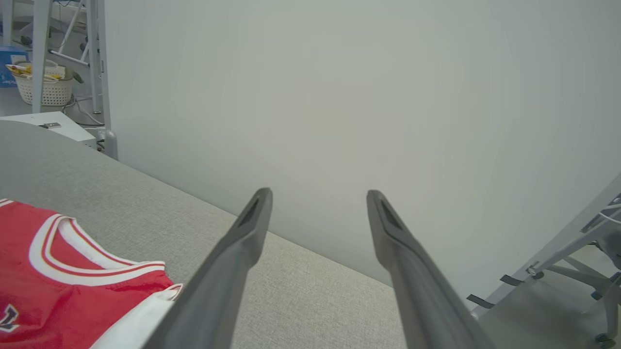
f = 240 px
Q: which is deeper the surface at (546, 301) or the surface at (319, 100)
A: The surface at (546, 301).
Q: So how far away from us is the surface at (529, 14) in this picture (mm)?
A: 348 millimeters.
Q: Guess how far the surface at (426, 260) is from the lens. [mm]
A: 71 millimeters.
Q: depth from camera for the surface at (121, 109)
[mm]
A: 697 millimeters.
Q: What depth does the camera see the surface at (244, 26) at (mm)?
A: 489 millimeters.
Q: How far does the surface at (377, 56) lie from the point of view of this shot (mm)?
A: 437 millimeters.
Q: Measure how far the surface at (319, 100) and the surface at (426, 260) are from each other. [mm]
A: 468 millimeters.
